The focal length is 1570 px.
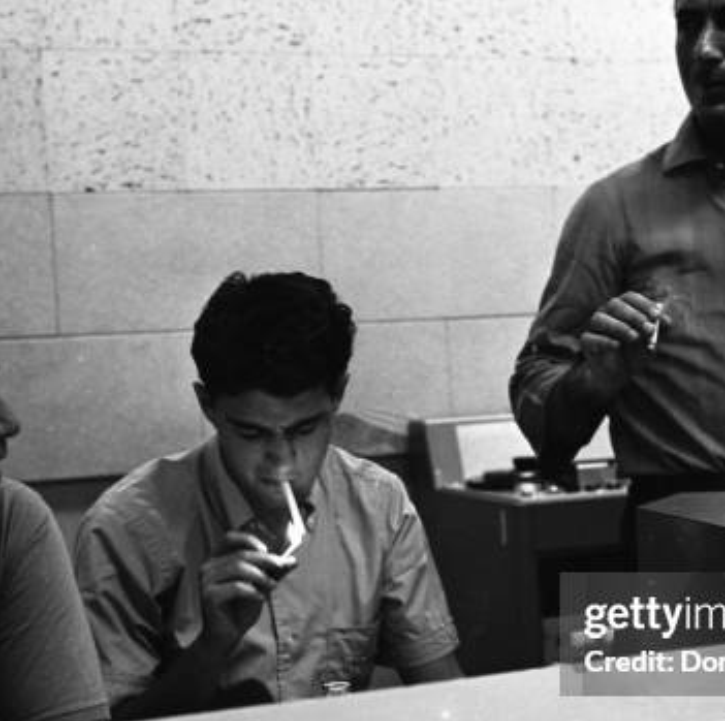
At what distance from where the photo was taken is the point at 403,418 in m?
4.22

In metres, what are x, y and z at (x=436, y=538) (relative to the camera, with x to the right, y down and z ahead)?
(0.19, 0.45, 3.96)

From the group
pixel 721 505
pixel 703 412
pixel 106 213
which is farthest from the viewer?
pixel 106 213

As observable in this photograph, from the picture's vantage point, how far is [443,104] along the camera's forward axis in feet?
14.0

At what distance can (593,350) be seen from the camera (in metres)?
1.94

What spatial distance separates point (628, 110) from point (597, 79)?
13 centimetres

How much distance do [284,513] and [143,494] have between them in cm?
18

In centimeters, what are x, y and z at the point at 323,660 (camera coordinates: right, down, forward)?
(-5, 39, 203)

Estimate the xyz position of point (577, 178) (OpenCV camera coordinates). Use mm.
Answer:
(600, -508, 4394)

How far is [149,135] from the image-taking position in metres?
4.02

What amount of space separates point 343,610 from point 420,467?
6.73 feet

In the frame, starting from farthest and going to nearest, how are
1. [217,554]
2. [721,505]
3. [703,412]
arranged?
[703,412] → [217,554] → [721,505]

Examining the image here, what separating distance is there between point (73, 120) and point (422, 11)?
976 mm

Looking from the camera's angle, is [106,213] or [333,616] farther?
[106,213]

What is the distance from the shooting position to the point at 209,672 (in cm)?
177

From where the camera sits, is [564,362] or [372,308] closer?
[564,362]

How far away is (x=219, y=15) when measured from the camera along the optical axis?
4073 mm

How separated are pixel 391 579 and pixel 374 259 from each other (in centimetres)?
221

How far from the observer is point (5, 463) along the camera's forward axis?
12.5 feet

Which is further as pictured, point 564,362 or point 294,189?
point 294,189

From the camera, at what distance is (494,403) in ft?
14.3

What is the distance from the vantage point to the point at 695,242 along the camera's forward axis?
2241 mm

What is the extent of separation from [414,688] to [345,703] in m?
0.04
